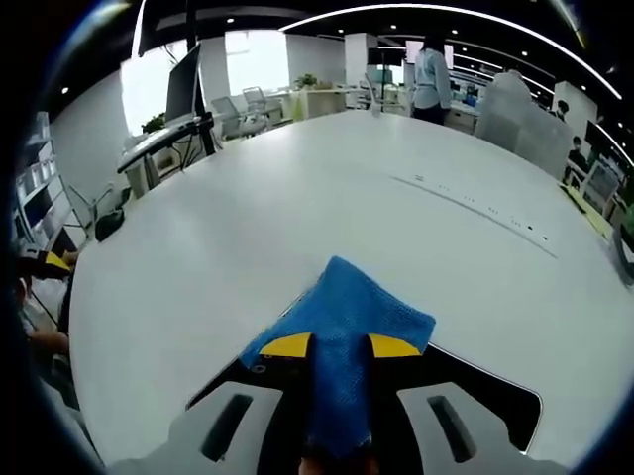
(1) Is pixel [322, 352] farther from the camera than pixel [257, 97], or is it the other way around?
Solution: pixel [257, 97]
(2) In this photo, does pixel [347, 104] lie less than 30 feet from the point the shot was taken from?
Solution: yes
(3) What's the range from the camera to pixel [439, 83]?
Solution: about 4.7 feet
(4) Now find how far pixel [178, 332] is from pixel [362, 172].
Solution: about 1.1 feet
(5) Nearer to camera: pixel [362, 172], or pixel [178, 332]?
Solution: pixel [178, 332]
(6) I'm checking: pixel [232, 125] further than 4 feet from the camera?
Solution: yes
(7) Pixel [257, 97] from pixel [347, 104], distance?
Solution: about 7.4 feet
